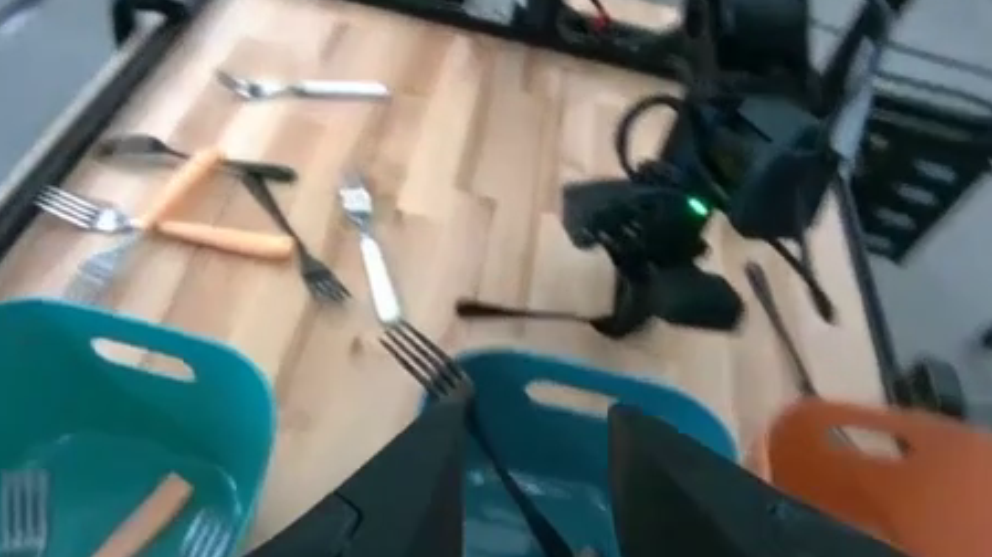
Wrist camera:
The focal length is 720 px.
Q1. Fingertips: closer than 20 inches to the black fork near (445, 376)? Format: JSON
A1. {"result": true}

